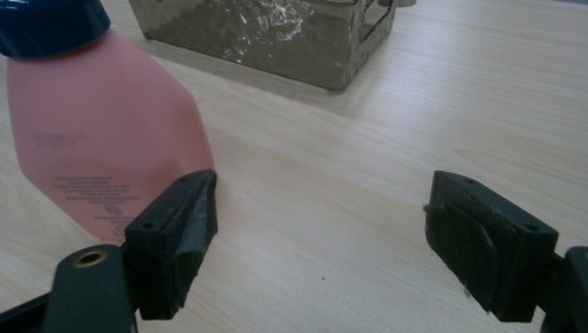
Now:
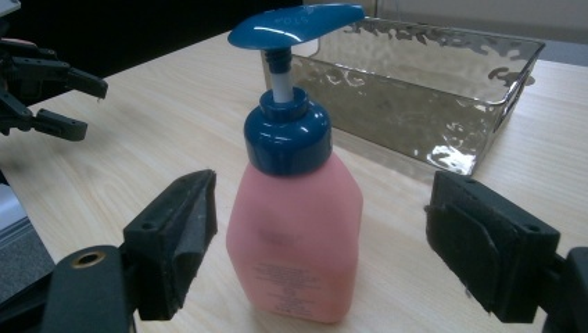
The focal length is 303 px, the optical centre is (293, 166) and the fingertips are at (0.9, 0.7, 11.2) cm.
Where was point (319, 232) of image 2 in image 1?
[107, 127]
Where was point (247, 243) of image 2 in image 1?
[31, 155]
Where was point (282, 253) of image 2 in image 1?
[70, 159]
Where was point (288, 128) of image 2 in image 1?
out of view
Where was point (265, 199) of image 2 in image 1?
[27, 93]
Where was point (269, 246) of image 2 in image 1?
[53, 152]
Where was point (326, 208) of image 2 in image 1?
[111, 99]
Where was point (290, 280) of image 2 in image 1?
[104, 195]
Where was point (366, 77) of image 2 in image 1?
out of view
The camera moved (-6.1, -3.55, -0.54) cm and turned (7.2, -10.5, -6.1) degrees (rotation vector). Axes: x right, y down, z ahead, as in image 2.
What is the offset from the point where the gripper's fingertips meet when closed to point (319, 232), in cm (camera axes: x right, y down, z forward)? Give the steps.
Same point in image 1: (107, 127)
Lens distortion: small
Without the rotation = (107, 127) rotated by (-7.2, 10.5, 6.1) degrees = (181, 152)
Shift in x = 181 - 319 = -138 px
Pixels from centre = 181 - 293 = -112 px
Depth = (focal length · move right - pixels from centre · move ahead) / shift = (303 · (-6.1) - (-112) · (-0.54)) / (-138) = (-1848.3 - 60.48) / (-138) = -1908.78 / (-138) = 13.8 cm
Right of the camera = (x - centre x) · depth / focal length = (319 - 293) · 13.8 / 303 = 1.2 cm
Down from the camera = (y - centre y) · depth / focal length = (232 - 166) · 13.8 / 303 = 3.0 cm
From the fingertips = (right, down, depth) - fingertips = (1.2, 3.0, 13.8) - (0.9, 0.7, 11.2) = (0.3, 2.3, 2.6) cm
Would closing now pinch that exact spot? no
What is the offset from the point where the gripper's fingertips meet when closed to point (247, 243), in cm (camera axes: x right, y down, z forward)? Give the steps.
Same point in image 1: (31, 155)
Lens distortion: small
Without the rotation = (31, 155) rotated by (-7.2, 10.5, 6.1) degrees = (116, 171)
Shift in x = 116 - 247 = -131 px
Pixels from centre = 116 - 293 = -177 px
Depth = (focal length · move right - pixels from centre · move ahead) / shift = (303 · (-6.1) - (-177) · (-0.54)) / (-131) = (-1848.3 - 95.58) / (-131) = -1943.88 / (-131) = 14.8 cm
Right of the camera = (x - centre x) · depth / focal length = (247 - 293) · 14.8 / 303 = -2.2 cm
Down from the camera = (y - centre y) · depth / focal length = (243 - 166) · 14.8 / 303 = 3.8 cm
From the fingertips = (right, down, depth) - fingertips = (-2.2, 3.8, 14.8) - (0.9, 0.7, 11.2) = (-3.1, 3.1, 3.6) cm
Would closing now pinch that exact spot? no
